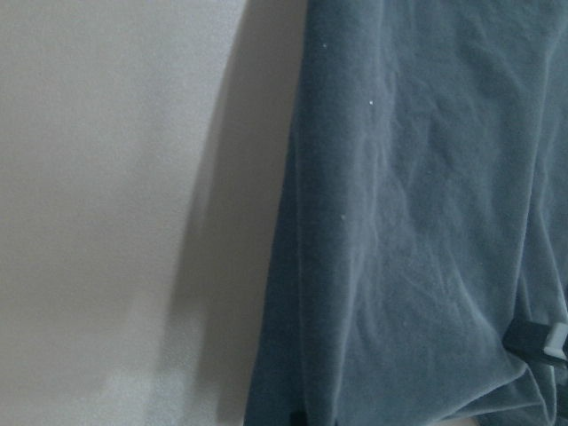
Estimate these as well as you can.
The camera sees point (43,161) at a depth of 0.129 m.
The picture puts point (134,347) at a depth of 0.148 m.
Measured from the camera, point (164,289) is 0.151 m away.
From the viewpoint of this photo, point (532,249) is 0.264 m away.
The camera depth at point (84,351) is 0.139 m.
Point (203,398) and point (43,161) are 0.105 m apart.
